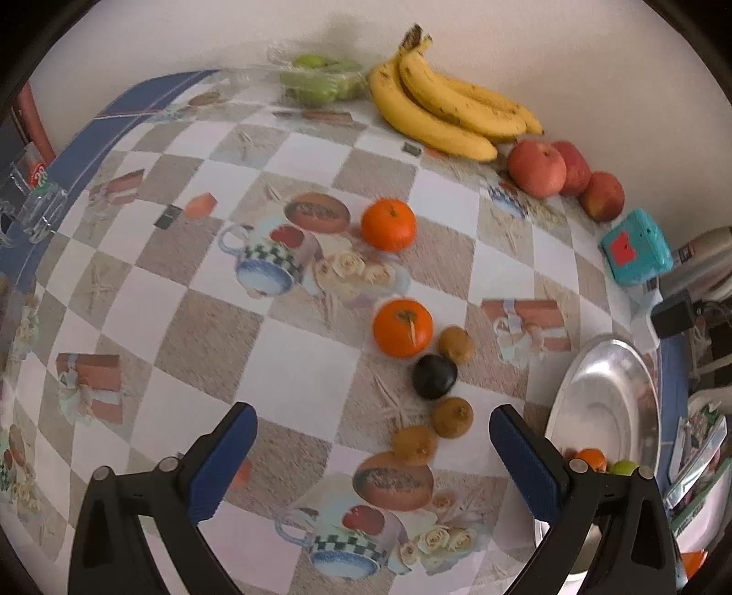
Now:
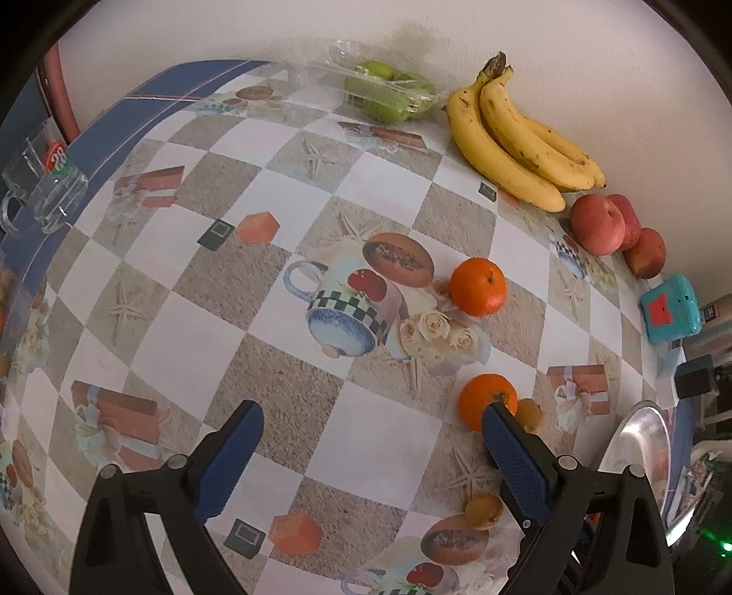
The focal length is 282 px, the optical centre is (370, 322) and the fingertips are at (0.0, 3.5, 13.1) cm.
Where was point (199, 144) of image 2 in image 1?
[156, 148]
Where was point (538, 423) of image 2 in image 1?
[465, 348]
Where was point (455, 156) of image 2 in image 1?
[381, 124]
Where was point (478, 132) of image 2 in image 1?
[398, 97]
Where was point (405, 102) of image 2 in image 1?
[328, 84]
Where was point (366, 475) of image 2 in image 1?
[287, 404]
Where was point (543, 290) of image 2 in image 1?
[471, 228]
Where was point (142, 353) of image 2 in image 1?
[110, 317]
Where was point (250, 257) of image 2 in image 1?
[193, 229]
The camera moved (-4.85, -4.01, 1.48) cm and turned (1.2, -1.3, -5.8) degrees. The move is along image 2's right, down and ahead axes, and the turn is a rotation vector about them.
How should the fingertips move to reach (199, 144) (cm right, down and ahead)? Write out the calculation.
Same point in image 1: (156, 148)
Lens distortion: too large to triangulate
Depth ~ 18.9 cm
Right of the camera ~ -16.1 cm
Down from the camera ~ -16.8 cm
Offset = (right, down, depth) - fingertips = (-16.1, -16.8, 18.9) - (0.0, 3.5, 13.1) = (-16.1, -20.3, 5.8) cm
If I closed now, would that point be between the fingertips? no
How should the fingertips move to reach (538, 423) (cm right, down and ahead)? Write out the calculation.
Same point in image 1: (465, 348)
Lens distortion: too large to triangulate
Depth ~ 15.1 cm
Right of the camera ~ 10.9 cm
Down from the camera ~ 6.6 cm
Offset = (right, down, depth) - fingertips = (10.9, 6.6, 15.1) - (0.0, 3.5, 13.1) = (10.9, 3.1, 2.0) cm
If I closed now, would that point be between the fingertips? no
